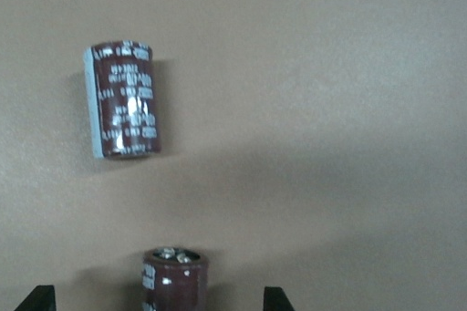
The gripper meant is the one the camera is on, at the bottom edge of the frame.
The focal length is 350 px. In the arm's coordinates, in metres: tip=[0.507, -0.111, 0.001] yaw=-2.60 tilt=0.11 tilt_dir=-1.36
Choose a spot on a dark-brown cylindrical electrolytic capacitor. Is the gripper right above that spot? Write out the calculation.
Dark-brown cylindrical electrolytic capacitor: at (173, 271)
Spot straight below the gripper: (159, 306)
Offset right in the image ≈ 0.007 m
Offset up in the image ≈ 0.021 m
Image right, in the arm's axes = (cos(yaw), sin(yaw)) = (cos(-2.60), sin(-2.60)) = (-0.857, -0.516)
Image up, in the arm's axes = (-sin(yaw), cos(yaw)) = (0.516, -0.857)
Move = offset right × image right + offset up × image up = 0.007 × (-0.857, -0.516) + 0.021 × (0.516, -0.857) = (0.005, -0.022) m
Target = tip + move = (0.507, -0.111) + (0.005, -0.022) = (0.512, -0.133) m
Distance to move = √(0.005² + (-0.022)²) = 0.023 m
Lined up (within 0.02 m)? 0.023 ≥ 0.02, so no
